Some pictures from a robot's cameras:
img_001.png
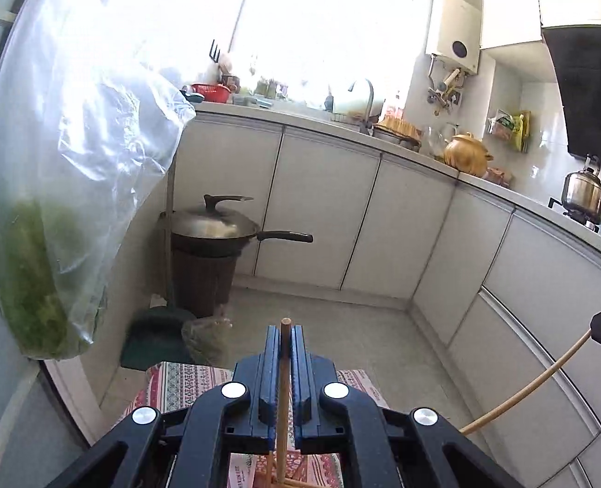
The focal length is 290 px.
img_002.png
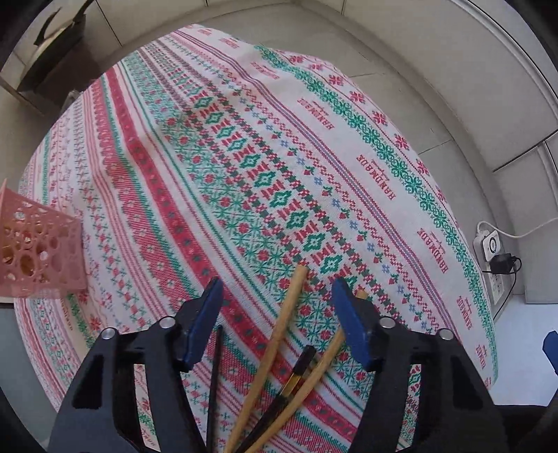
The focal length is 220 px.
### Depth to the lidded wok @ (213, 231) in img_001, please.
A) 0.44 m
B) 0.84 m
B

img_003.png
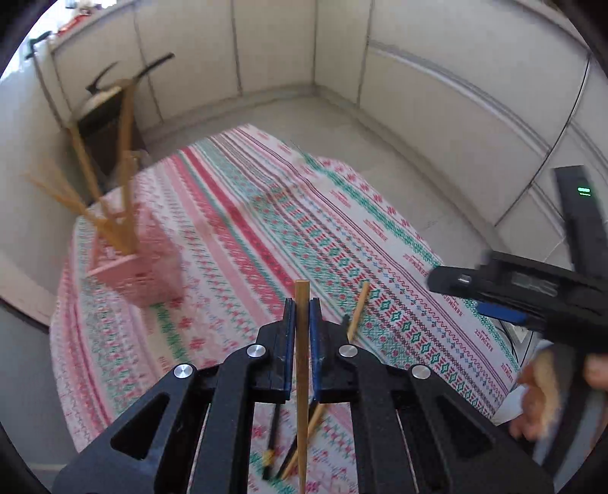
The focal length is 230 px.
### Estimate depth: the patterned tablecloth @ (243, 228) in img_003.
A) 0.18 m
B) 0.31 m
B

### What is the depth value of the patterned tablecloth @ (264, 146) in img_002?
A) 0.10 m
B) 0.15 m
B

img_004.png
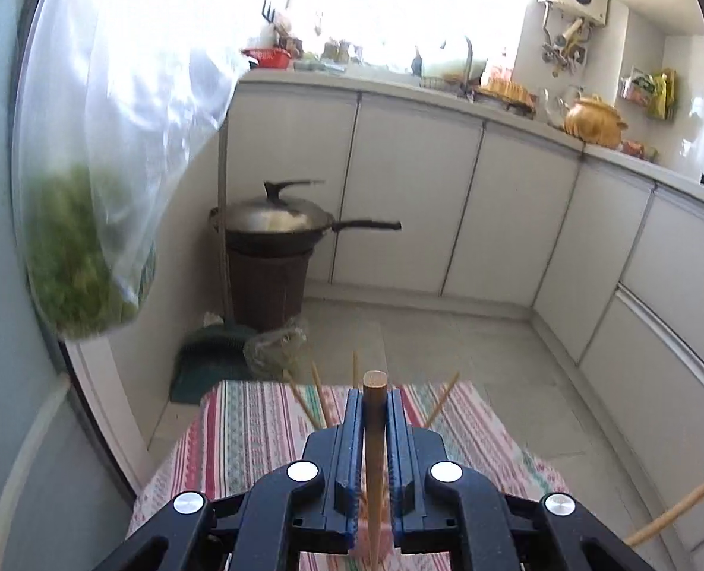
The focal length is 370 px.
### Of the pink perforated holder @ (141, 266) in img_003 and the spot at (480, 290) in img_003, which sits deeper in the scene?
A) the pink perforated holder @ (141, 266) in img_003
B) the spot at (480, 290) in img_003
A

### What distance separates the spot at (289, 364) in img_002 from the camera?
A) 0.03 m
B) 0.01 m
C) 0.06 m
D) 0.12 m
D

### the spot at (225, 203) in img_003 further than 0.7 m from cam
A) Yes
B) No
B

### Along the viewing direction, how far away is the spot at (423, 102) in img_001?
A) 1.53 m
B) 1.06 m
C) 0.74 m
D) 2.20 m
A

